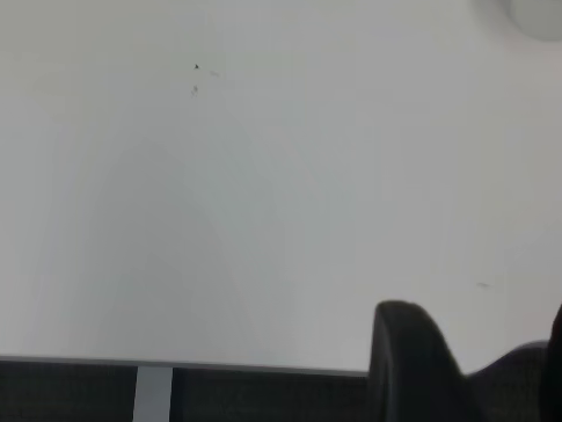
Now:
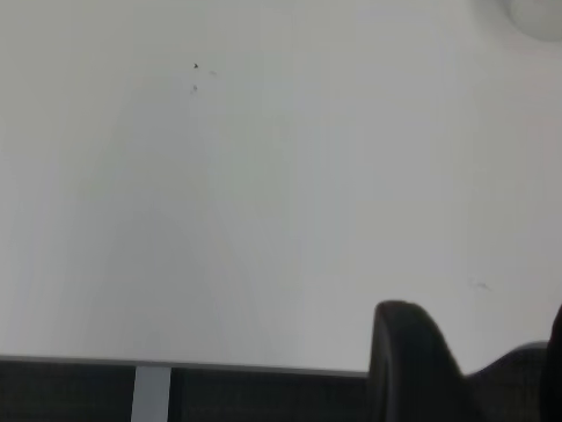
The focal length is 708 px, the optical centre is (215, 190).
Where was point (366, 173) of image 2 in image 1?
[366, 173]
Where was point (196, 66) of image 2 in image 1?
[196, 67]
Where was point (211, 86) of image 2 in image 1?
[211, 87]
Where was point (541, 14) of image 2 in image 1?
[541, 14]
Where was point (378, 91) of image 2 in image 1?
[378, 91]
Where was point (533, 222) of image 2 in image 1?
[533, 222]
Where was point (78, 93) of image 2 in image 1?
[78, 94]
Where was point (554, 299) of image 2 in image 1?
[554, 299]
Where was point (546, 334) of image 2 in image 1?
[546, 334]
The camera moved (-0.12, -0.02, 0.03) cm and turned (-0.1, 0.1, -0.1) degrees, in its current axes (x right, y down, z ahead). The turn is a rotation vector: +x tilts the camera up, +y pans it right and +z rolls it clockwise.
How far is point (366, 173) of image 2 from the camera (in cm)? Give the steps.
In image 1: (366, 173)
Lens distortion: small
Without the rotation = (366, 173) rotated by (0.1, -0.1, 0.1) degrees = (365, 172)
Shift in x = 365 − 366 = -1 px, too small to triangulate
Depth ≈ 51.4 cm
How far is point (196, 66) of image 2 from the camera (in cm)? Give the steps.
In image 1: (196, 67)
Lens distortion: small
Without the rotation = (196, 67) rotated by (0.1, -0.1, 0.1) degrees = (195, 66)
Shift in x = 195 − 196 = -1 px, too small to triangulate
Depth ≈ 55.9 cm
